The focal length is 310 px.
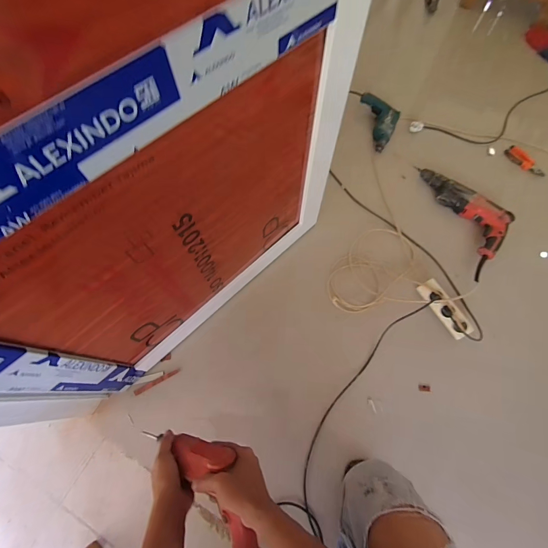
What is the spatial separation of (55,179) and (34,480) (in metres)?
0.941

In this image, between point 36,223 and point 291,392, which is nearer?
point 36,223

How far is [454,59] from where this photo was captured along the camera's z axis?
1.789 meters

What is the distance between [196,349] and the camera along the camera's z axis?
0.923 meters

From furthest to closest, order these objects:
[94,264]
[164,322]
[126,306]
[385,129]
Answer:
[385,129] > [164,322] > [126,306] > [94,264]

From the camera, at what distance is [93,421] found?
0.864 m

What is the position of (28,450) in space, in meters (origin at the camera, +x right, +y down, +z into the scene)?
(-0.671, 0.482, 0.850)

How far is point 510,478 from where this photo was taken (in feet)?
3.708

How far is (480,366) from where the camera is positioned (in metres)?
1.260

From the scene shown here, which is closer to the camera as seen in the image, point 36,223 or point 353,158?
point 36,223

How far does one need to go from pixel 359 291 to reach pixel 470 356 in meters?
0.692

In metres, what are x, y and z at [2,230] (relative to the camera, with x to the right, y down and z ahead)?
(-0.269, -0.043, 0.308)

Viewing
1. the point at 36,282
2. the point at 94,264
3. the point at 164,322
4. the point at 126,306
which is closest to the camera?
the point at 36,282

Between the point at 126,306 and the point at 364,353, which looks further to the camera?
the point at 364,353

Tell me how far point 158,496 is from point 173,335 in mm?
459

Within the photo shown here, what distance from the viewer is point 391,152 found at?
3.842 ft

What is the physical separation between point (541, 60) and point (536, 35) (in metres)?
0.106

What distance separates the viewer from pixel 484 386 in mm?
1242

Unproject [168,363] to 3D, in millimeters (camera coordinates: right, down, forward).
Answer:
(-311, 263, 915)

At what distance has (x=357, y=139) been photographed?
1.186 m

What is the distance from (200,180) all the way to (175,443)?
0.471 m

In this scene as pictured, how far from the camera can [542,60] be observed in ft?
4.552

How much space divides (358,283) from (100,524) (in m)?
0.970
